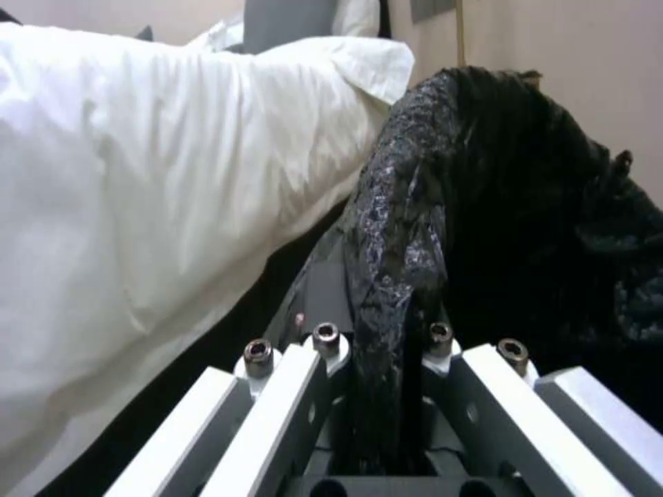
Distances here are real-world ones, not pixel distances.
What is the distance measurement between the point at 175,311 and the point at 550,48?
1328mm

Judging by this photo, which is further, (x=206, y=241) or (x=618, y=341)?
(x=206, y=241)

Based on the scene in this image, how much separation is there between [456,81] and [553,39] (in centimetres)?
130.5

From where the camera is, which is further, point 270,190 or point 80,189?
point 270,190

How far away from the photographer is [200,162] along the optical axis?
1.312 ft

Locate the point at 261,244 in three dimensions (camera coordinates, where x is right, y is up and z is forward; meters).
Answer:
(-0.105, 0.008, 0.493)

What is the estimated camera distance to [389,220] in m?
0.108

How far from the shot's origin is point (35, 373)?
0.243m

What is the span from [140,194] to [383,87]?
65.7 cm

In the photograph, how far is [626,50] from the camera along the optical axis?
1064 mm

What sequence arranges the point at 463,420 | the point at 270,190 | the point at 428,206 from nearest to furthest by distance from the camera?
the point at 463,420 < the point at 428,206 < the point at 270,190

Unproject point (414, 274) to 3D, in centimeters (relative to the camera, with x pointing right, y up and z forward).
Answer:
(2.5, -0.5, 10.3)

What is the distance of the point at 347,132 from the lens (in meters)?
0.767

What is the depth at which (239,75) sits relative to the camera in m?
0.504

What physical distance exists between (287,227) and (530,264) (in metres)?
0.406

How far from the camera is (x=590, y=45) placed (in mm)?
1098

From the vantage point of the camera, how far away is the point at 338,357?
0.313 ft
